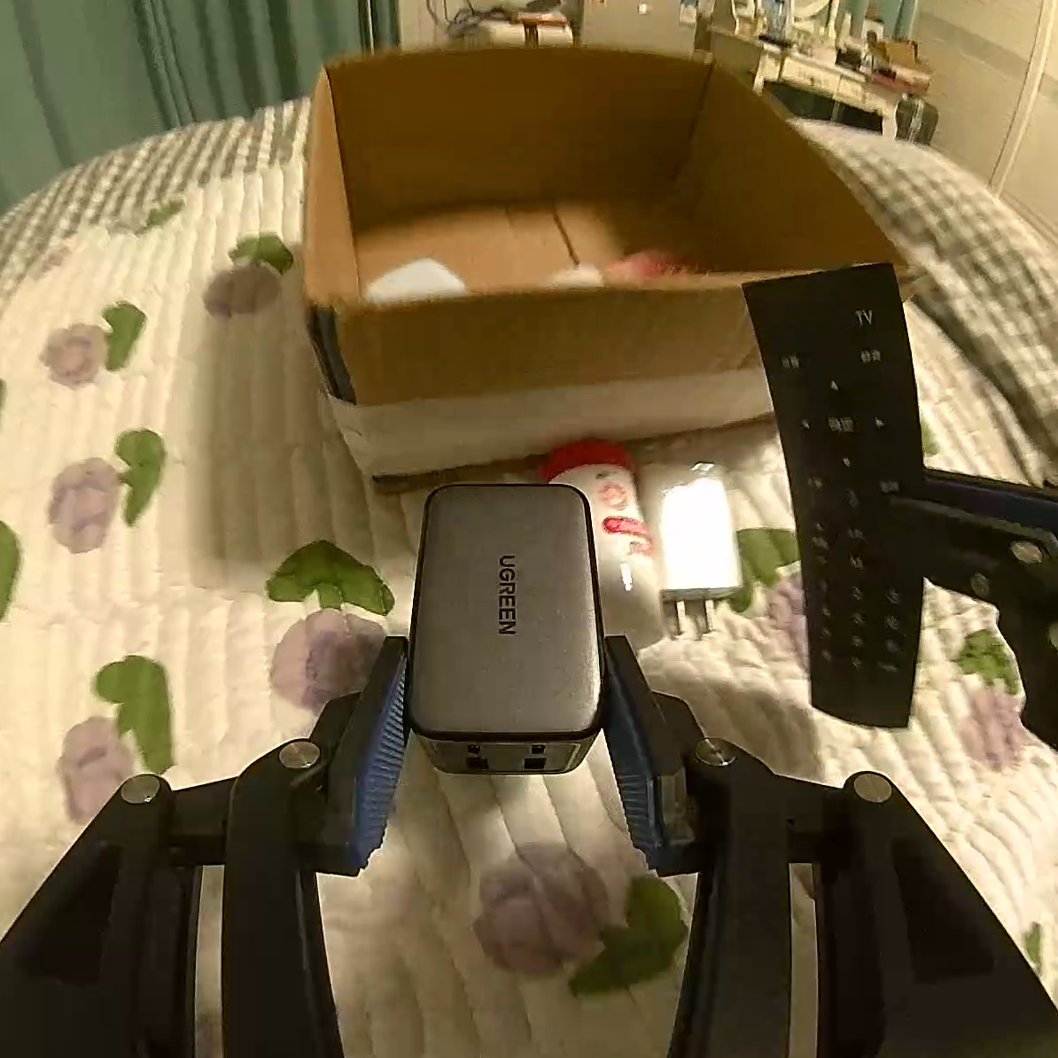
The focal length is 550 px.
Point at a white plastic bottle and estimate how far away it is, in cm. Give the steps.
Location: (595, 468)
Opposite edges: (575, 442), (656, 640)
Apparent size = sqrt((656 - 575)^2 + (640 - 442)^2) = 214 px
Physical size ≈ 7.7 cm
Distance = focal length * physical size / apparent size = 550 * 7.7 / 214 = 19.8 cm
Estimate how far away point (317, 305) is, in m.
0.119
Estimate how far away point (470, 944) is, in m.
0.125
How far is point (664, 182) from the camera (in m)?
0.292
